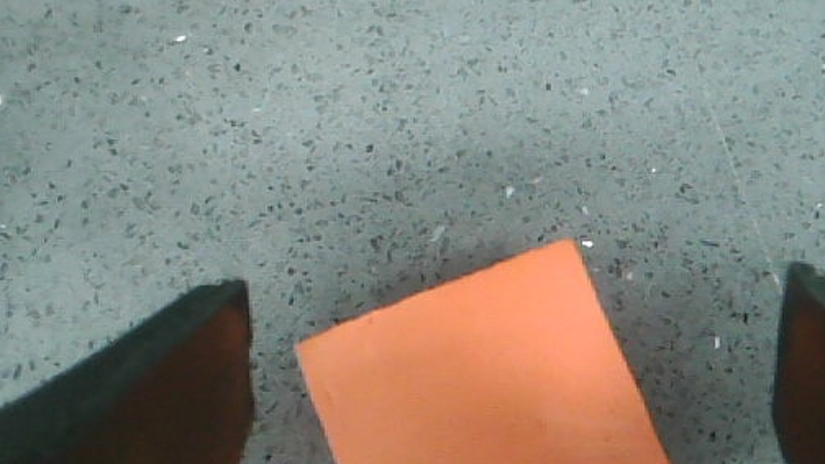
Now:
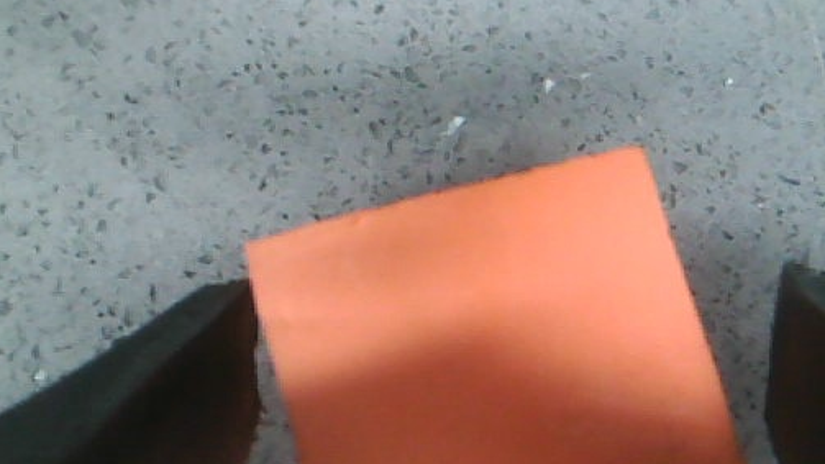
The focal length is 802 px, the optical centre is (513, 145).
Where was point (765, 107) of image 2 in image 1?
[684, 187]
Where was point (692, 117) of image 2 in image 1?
[627, 202]
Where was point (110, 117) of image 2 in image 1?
[168, 261]
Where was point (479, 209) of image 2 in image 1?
[457, 299]
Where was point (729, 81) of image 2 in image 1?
[652, 169]
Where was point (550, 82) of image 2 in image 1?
[510, 189]
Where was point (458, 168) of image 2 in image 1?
[444, 266]
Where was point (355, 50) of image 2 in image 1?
[353, 183]
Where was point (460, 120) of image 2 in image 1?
[442, 228]
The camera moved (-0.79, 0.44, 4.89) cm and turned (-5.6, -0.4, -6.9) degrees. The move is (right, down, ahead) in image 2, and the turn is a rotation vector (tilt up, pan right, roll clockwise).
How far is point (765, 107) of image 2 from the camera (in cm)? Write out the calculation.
In image 1: (684, 187)
Lens distortion: small
Without the rotation = (684, 187) rotated by (5.6, 0.4, 6.9) degrees = (688, 129)
Disparity in x = 688 - 765 = -77 px
Pixels from centre = 688 - 513 = 175 px
Depth = (focal length · move right - pixels from centre · move ahead) / disparity = (802 · (-0.79) - 175 · 4.89) / (-77) = (-633.58 - 855.75) / (-77) = -1489.33 / (-77) = 19.3 cm
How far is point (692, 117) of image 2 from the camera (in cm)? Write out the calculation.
In image 1: (627, 202)
Lens distortion: small
Without the rotation = (627, 202) rotated by (5.6, 0.4, 6.9) degrees = (629, 137)
Disparity in x = 629 - 692 = -63 px
Pixels from centre = 629 - 513 = 116 px
Depth = (focal length · move right - pixels from centre · move ahead) / disparity = (802 · (-0.79) - 116 · 4.89) / (-63) = (-633.58 - 567.24) / (-63) = -1200.82 / (-63) = 19.1 cm
